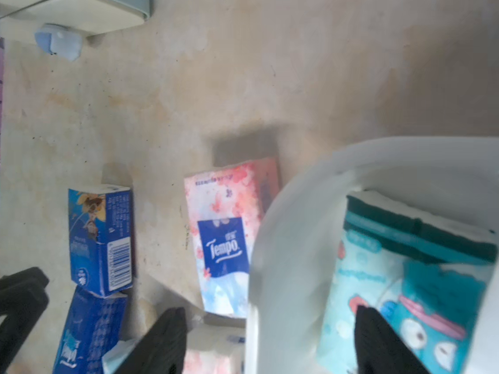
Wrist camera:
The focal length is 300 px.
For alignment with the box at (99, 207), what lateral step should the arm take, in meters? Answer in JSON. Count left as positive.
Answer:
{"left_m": 0.114}
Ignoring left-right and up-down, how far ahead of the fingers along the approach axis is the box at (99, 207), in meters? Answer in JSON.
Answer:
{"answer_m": 0.111}
